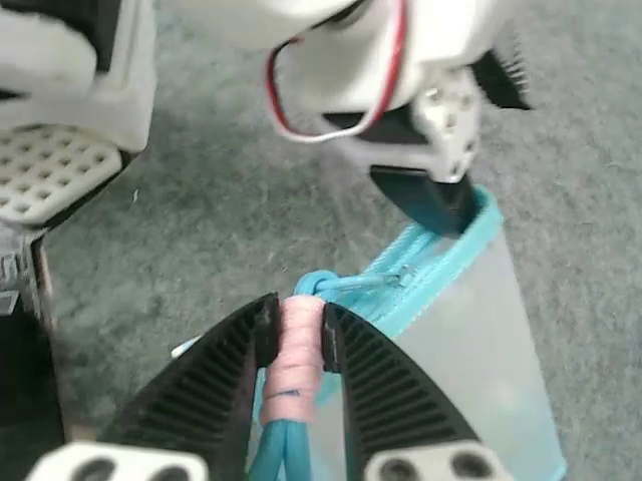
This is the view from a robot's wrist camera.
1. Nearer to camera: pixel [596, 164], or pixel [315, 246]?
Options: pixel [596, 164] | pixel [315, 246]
pixel [315, 246]
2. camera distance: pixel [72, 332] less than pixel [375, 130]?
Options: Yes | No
No
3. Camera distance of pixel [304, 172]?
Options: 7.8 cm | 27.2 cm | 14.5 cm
27.2 cm
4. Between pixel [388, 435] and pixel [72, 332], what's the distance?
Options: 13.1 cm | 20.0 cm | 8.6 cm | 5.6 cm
20.0 cm
